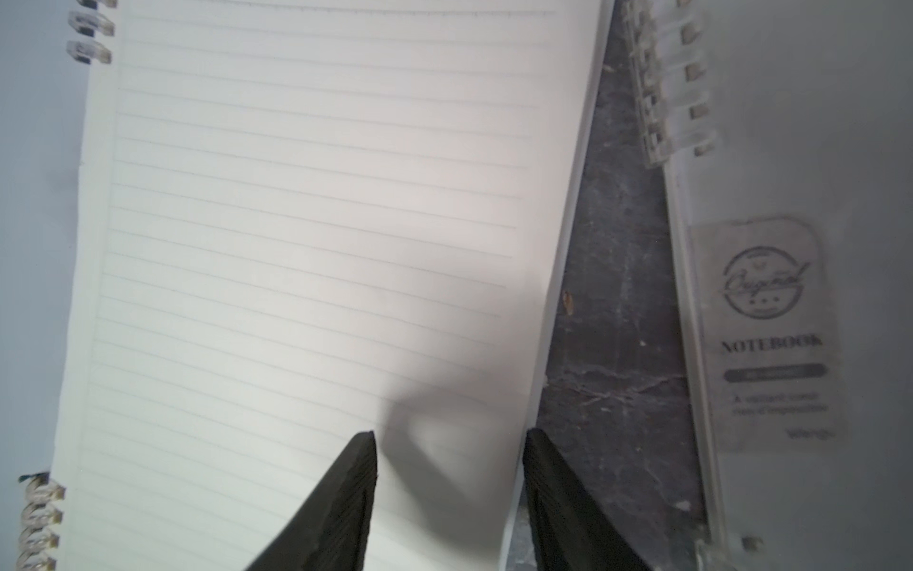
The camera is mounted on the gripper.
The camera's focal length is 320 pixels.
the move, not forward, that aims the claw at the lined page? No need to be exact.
Left: 4 cm / up: 7 cm.
